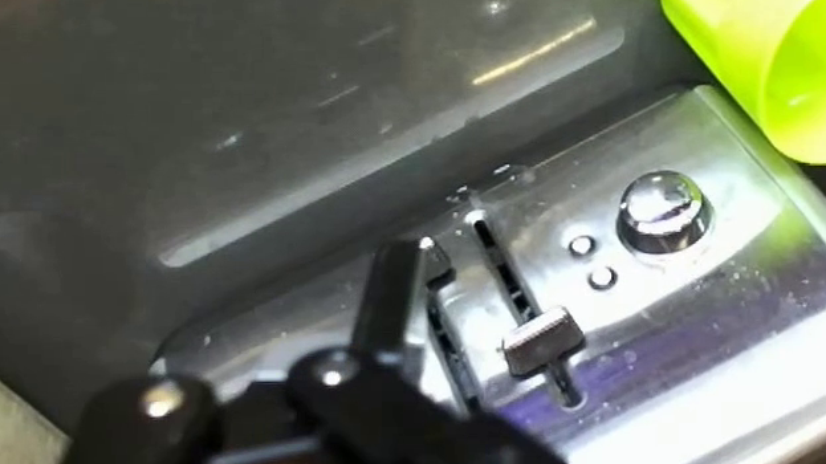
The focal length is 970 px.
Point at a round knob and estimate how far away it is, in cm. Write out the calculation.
Location: (663, 212)
Edge pixels: (618, 212), (711, 212)
Size in pixels = 711 - 618 = 93 px
Physical size: about 3.6 cm
Depth = focal length * physical size / size in pixels = 970 * 3.6 / 93 = 37.5 cm
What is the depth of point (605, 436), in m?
0.343
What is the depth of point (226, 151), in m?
0.431
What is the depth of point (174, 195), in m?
0.433
